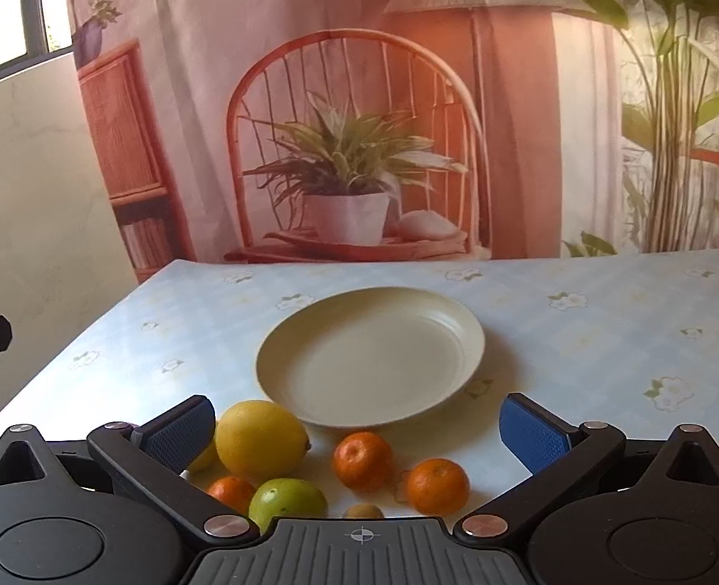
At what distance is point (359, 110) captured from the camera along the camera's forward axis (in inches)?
23.30

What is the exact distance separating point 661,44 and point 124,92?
874mm

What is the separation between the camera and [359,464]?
26.0 cm

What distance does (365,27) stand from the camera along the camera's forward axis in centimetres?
52.7

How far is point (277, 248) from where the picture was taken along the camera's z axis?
75.7 centimetres

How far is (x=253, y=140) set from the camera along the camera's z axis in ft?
2.168

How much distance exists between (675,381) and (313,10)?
2.058 ft

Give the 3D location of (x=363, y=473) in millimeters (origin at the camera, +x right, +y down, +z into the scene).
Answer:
(2, 112, 257)

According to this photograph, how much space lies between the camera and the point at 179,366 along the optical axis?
17.07 inches

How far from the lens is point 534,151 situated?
559 millimetres

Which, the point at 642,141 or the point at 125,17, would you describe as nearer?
the point at 642,141

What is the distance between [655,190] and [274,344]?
562 mm

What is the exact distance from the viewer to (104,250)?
987mm

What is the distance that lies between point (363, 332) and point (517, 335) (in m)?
0.151

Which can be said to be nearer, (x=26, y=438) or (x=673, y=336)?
(x=26, y=438)

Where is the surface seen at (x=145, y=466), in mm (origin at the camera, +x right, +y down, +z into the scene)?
(-40, 33, 71)

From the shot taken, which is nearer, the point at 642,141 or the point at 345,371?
the point at 345,371

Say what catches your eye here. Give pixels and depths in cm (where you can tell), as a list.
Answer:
- green fruit (286,498): 21.7 cm
- lemon (261,438): 26.6 cm
- pale blue checked tablecloth (612,330): 38.8 cm
- small brown fruit (364,511)
- printed cloth (318,59): 56.7 cm
